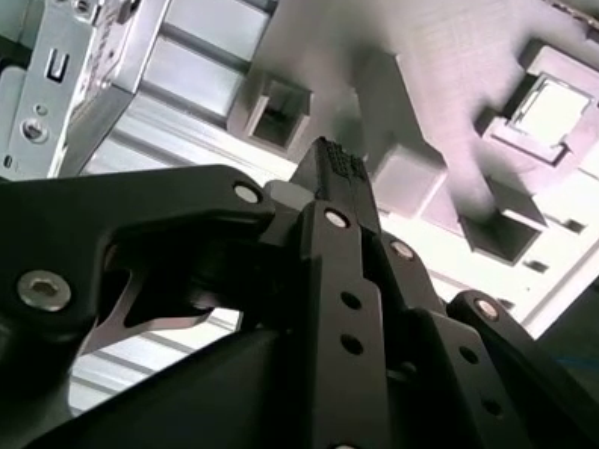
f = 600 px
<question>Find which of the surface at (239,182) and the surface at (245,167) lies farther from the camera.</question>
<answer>The surface at (245,167).</answer>
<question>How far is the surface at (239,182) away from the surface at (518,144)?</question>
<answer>Approx. 298 mm.</answer>
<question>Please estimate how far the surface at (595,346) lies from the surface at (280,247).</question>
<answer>Approx. 1719 mm.</answer>
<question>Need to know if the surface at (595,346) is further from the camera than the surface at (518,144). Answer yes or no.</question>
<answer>Yes.</answer>
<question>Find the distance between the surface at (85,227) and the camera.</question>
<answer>Approx. 88 mm.</answer>
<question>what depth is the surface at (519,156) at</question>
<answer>Approx. 391 mm.</answer>
